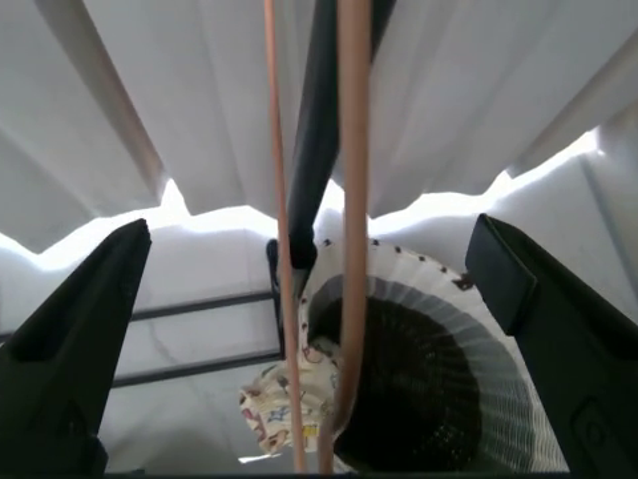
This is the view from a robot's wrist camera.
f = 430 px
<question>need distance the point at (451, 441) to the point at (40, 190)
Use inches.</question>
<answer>About 37.8 in.</answer>
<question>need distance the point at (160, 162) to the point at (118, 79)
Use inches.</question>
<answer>About 10.8 in.</answer>
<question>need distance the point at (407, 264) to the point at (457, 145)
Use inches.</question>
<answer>About 13.1 in.</answer>
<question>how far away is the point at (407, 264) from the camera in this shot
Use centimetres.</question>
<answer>Its depth is about 66.4 cm.</answer>
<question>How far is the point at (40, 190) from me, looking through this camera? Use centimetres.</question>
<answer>77.6 cm or so.</answer>
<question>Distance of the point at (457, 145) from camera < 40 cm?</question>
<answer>no</answer>
